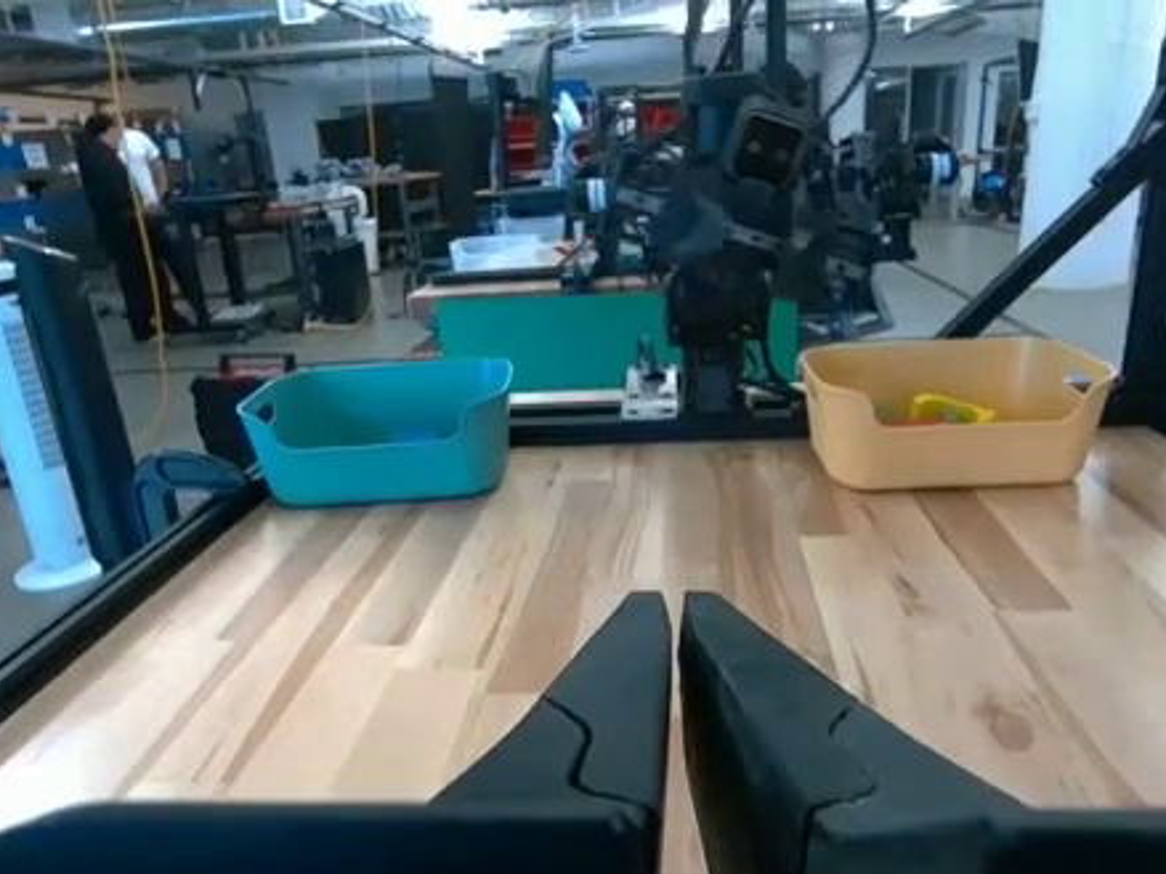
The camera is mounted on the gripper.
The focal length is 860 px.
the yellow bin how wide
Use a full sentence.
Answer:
Edge to edge, the yellow bin spans 19.4 cm.
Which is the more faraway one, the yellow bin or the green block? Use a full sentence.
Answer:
Of the yellow bin and the green block, the one sitting further away is the green block.
